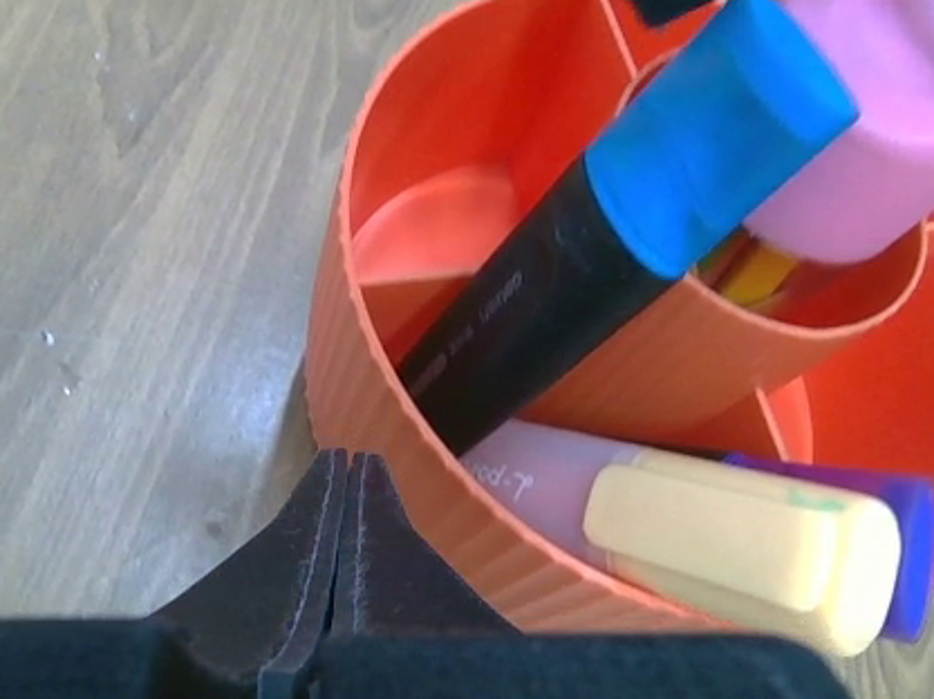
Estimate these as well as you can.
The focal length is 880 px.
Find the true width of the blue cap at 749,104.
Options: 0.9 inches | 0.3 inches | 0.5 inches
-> 0.9 inches
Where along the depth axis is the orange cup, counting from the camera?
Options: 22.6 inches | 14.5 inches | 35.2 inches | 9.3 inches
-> 9.3 inches
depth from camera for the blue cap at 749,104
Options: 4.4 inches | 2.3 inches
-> 4.4 inches
